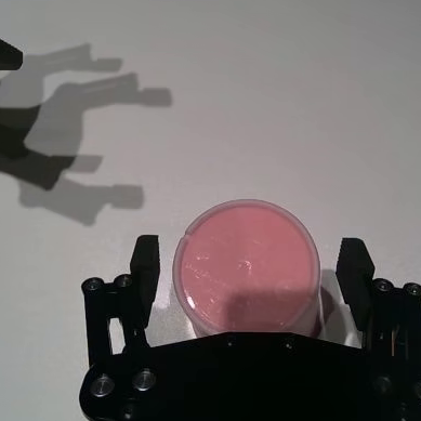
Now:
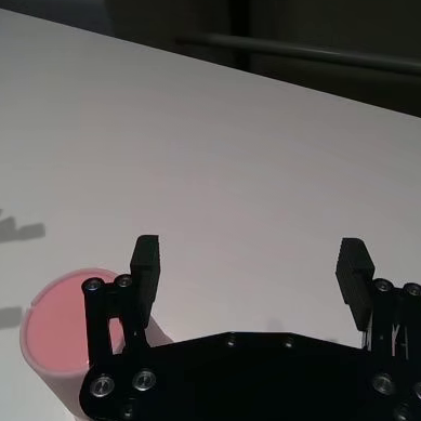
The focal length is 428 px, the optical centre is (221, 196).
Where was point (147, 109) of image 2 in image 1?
out of view
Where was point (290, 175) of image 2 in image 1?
out of view
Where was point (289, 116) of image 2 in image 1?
out of view
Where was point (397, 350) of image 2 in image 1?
on the gripper
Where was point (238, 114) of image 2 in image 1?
out of view
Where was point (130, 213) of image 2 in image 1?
[275, 99]
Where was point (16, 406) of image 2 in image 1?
hidden
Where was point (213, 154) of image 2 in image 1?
[389, 40]
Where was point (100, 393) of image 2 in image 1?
on the gripper
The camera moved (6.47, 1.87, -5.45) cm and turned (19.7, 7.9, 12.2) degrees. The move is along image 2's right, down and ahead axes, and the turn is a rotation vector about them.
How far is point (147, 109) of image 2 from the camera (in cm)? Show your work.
Match in image 1: out of view, so can't triangulate
Depth: about 43.3 cm
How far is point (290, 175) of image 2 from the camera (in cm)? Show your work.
Match in image 1: out of view, so can't triangulate
Depth: about 35.1 cm
